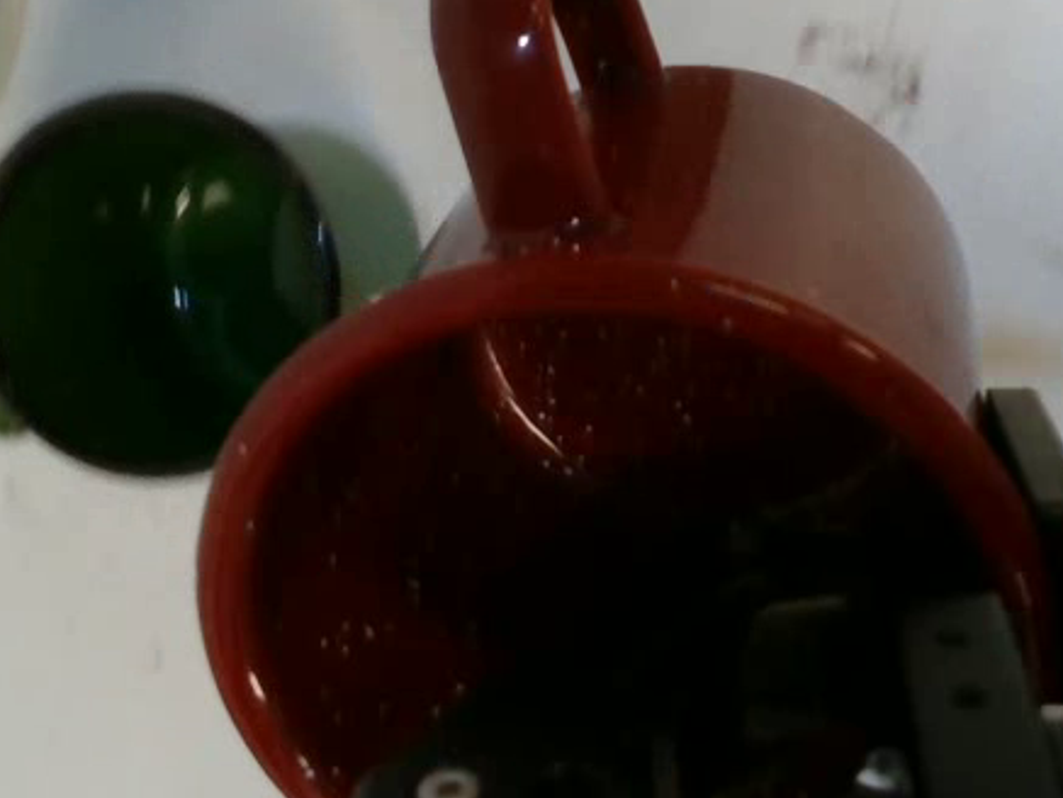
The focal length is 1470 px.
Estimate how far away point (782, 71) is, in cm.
39.4
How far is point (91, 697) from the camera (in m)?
0.433
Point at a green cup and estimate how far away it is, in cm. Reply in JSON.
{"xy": [152, 256], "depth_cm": 40.8}
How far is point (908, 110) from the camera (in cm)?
39.0
